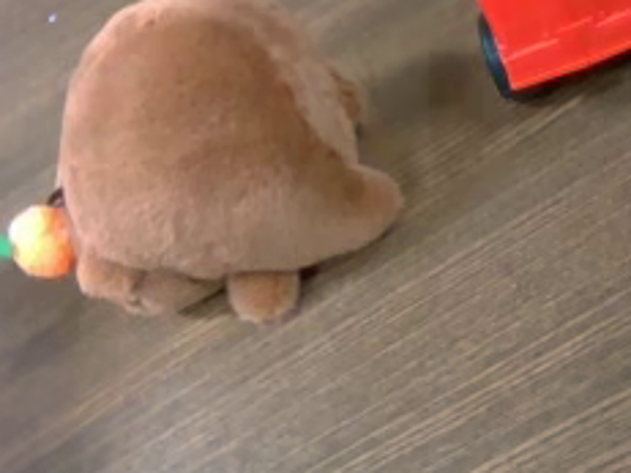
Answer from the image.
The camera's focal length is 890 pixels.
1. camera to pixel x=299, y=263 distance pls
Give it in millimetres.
293
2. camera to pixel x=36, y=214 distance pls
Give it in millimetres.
320
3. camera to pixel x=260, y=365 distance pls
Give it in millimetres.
296
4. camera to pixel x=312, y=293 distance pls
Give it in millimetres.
303
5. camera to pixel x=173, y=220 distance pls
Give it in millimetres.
271
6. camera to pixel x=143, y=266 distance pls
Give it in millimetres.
292
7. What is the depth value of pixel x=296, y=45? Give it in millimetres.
286
